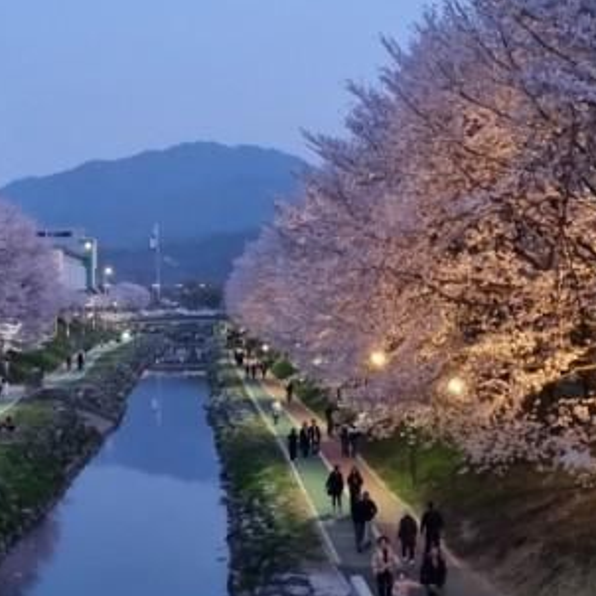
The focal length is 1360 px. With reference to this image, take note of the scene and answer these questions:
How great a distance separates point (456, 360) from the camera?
26.1 meters

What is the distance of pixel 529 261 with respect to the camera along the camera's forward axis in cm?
2331

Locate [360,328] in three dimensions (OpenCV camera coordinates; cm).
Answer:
(133, 66, 3015)

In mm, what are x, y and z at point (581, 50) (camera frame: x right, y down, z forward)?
(3460, -3052, 17114)

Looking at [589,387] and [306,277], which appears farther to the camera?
[306,277]

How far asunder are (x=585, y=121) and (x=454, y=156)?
5325mm

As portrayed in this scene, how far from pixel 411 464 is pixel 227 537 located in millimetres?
5991

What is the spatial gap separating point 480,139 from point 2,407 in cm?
4256

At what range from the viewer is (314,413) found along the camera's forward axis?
6340cm

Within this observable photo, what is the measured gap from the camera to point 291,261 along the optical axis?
2047 inches

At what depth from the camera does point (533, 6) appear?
58.7 ft

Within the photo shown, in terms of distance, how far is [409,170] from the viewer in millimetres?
27127

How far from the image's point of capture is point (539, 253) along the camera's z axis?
2335 centimetres

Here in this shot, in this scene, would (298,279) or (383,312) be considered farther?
(298,279)

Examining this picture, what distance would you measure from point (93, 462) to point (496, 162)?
3645cm

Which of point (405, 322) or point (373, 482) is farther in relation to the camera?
point (373, 482)

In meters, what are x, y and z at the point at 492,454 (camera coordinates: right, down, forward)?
(3.39, 2.75, 24.68)

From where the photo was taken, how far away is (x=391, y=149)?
99.2ft

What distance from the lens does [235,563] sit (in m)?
34.8

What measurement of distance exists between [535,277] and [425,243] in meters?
3.01

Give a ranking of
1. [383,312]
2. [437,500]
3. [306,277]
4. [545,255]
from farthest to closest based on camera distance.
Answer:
[306,277] → [437,500] → [383,312] → [545,255]

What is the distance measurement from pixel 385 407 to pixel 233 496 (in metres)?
16.2

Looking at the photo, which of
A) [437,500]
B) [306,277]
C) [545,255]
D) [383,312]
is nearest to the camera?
[545,255]
